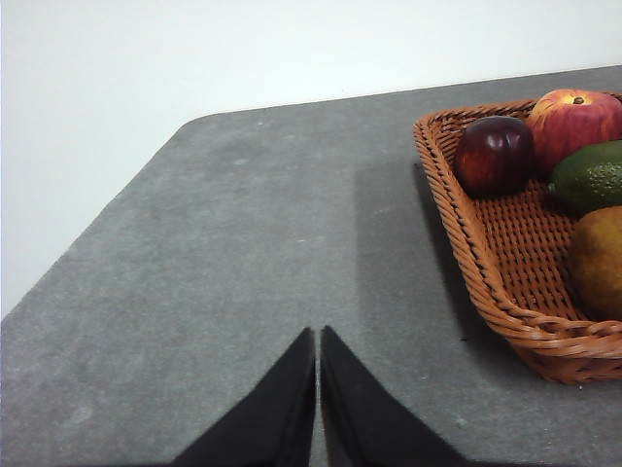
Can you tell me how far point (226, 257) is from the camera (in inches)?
14.55

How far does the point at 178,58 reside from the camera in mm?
689

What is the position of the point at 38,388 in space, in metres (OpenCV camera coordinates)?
(-0.175, 0.096, 0.276)

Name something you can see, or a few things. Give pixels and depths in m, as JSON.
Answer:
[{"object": "dark purple fruit", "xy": [493, 155], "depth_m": 0.340}, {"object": "green fruit", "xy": [593, 174], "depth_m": 0.304}, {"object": "wicker basket", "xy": [485, 263], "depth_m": 0.234}, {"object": "red apple", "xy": [574, 121], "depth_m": 0.334}, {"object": "yellowish fruit", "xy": [599, 260], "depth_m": 0.241}]

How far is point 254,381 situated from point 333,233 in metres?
0.16

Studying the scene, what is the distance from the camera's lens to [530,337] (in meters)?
0.19

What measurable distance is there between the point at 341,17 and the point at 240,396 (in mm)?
576

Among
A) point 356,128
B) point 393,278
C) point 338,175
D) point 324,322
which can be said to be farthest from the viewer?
point 356,128

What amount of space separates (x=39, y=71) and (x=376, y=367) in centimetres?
74.1

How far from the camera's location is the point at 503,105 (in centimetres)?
40.4

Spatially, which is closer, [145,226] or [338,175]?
[145,226]

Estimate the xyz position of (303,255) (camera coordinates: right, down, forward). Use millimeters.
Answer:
(-12, 17, 358)

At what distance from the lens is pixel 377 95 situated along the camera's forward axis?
2.308 feet

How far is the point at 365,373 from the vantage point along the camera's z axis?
95 mm

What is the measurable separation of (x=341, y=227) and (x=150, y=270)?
165 millimetres

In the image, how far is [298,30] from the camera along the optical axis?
66.0 cm

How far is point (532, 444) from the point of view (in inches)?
8.12

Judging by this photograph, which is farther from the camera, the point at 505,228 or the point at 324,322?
the point at 505,228
